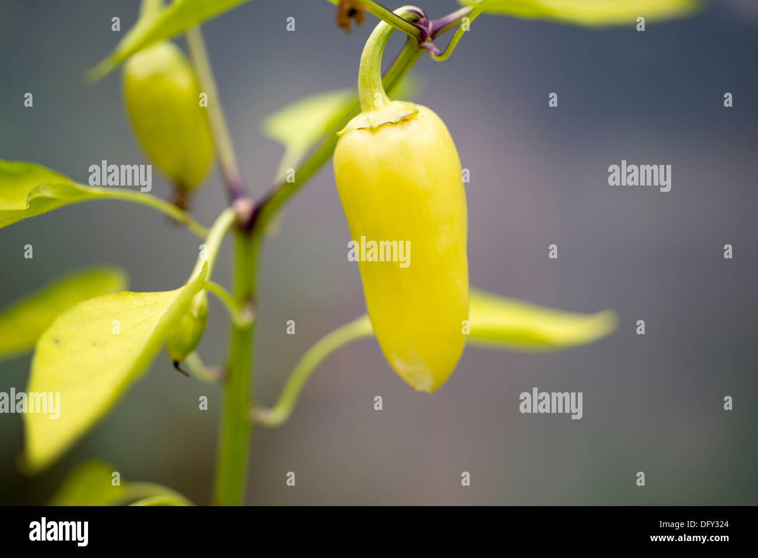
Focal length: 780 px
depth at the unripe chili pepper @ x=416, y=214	138 mm.
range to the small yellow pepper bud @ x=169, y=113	205 mm.
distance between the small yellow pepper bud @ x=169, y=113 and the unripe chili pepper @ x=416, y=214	97 mm.
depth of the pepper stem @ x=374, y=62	145 mm.
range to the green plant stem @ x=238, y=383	194 mm.
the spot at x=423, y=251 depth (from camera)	140 mm.
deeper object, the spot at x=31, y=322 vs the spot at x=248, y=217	The spot at x=31, y=322.
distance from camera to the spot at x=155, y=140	208 mm.
